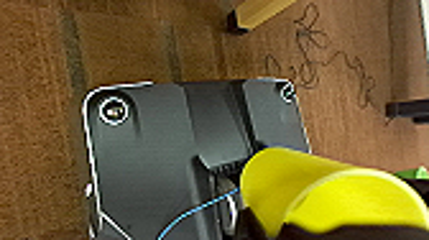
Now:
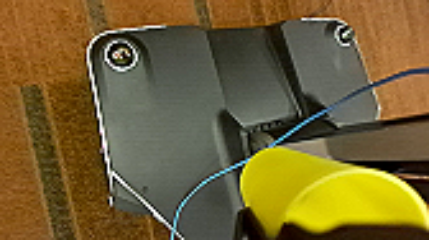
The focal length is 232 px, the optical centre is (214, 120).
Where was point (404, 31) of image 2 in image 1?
[332, 78]
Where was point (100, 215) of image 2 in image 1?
out of view
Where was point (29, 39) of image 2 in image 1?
[1, 68]
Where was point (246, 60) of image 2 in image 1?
[214, 110]
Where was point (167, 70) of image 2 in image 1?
[151, 122]
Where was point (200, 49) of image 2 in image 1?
[179, 104]
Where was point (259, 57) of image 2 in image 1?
[224, 108]
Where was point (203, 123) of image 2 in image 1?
[179, 168]
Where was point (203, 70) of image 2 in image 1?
[180, 122]
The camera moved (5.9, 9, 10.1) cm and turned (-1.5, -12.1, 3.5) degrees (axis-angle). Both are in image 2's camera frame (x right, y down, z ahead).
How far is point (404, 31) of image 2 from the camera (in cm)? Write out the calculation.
Same point in image 1: (332, 78)
Lens distortion: small
With the camera's turn undone = (332, 78) rotated by (1.5, 12.1, -3.5) degrees = (400, 55)
Shift in y = 55 - 31 = 24 px
Pixels from centre = 55 - 120 = -65 px
Depth = (focal length * move down - pixels from centre * move ahead) / shift = (232 * 9 - (-65) * 10.1) / 24 = (2088 - (-656.5)) / 24 = 2744.5 / 24 = 114.4 cm
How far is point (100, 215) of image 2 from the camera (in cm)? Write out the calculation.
Same point in image 1: out of view, so can't triangulate
Estimated depth ≈ 64.9 cm
